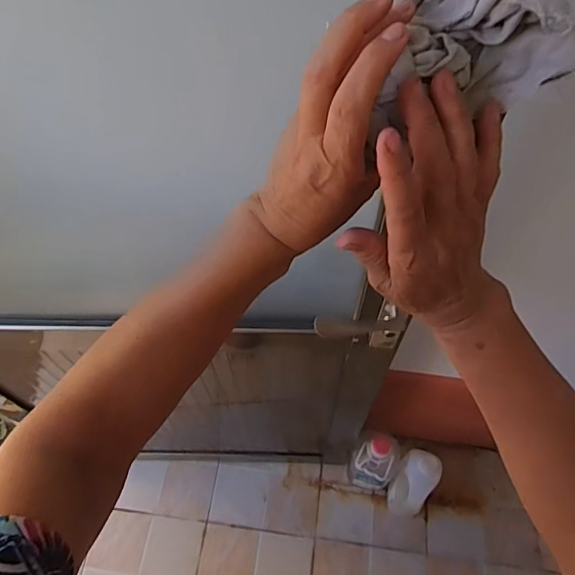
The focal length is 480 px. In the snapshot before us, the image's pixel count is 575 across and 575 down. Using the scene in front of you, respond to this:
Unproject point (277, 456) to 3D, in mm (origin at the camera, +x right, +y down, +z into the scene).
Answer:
(-29, 501, 1429)

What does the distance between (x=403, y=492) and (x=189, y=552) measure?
600mm

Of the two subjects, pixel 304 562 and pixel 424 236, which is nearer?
pixel 424 236

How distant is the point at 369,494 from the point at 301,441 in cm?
25.2

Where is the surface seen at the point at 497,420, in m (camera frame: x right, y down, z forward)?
(0.150, 0.095, 0.343)

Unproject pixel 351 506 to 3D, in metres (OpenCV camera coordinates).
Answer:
(0.182, 0.622, 1.366)

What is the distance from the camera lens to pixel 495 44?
26.5 cm

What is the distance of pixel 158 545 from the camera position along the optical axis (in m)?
1.309

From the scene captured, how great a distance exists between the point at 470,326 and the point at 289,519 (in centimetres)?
120.6

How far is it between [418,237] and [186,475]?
131.2 centimetres

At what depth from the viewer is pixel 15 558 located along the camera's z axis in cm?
24.3

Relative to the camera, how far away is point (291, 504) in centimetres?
137.6

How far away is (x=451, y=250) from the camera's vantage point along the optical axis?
296mm

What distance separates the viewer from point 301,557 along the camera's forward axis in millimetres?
1308

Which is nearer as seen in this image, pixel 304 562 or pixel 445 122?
pixel 445 122

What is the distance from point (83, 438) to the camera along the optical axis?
304mm

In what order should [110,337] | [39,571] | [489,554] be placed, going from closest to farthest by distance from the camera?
[39,571], [110,337], [489,554]

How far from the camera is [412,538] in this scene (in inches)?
52.11

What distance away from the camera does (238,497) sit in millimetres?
1388

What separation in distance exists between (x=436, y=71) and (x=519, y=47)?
0.164 ft

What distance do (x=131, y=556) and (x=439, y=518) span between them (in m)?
0.854

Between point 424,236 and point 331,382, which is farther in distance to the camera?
point 331,382

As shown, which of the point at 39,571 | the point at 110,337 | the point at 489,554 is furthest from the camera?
the point at 489,554
